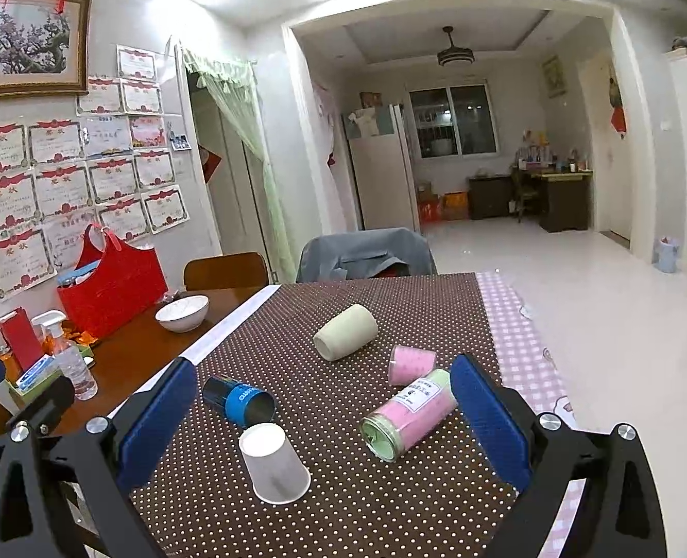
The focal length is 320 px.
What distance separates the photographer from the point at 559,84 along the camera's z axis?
9.494ft

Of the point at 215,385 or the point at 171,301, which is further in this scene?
the point at 171,301

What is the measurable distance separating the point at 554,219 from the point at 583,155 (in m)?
0.961

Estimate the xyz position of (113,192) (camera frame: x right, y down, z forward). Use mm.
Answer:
(-981, -367, 1063)

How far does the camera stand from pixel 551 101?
329.9 cm

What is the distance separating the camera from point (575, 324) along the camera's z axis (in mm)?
1596

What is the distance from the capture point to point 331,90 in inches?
130.64

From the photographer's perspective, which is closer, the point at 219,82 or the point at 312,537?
the point at 312,537

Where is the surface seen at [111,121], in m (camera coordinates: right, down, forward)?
(-1.026, -0.700, 1.009)

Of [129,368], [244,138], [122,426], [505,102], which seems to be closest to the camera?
[122,426]

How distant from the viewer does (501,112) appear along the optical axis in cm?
403.2

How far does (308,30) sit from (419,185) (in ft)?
10.309

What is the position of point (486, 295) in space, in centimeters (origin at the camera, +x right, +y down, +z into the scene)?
(34.1, 4.1, 70.2)

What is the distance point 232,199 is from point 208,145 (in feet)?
1.707

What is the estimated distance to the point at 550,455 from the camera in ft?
0.184

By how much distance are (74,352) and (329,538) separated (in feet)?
2.090

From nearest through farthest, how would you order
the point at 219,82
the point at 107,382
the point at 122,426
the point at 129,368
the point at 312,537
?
1. the point at 122,426
2. the point at 312,537
3. the point at 107,382
4. the point at 129,368
5. the point at 219,82

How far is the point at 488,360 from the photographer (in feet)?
1.572

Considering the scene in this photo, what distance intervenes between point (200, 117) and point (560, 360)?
3055mm

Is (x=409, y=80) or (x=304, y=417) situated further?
(x=409, y=80)

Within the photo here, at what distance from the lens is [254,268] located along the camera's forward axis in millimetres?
1221

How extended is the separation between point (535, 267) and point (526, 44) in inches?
124.08

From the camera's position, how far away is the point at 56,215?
792 millimetres
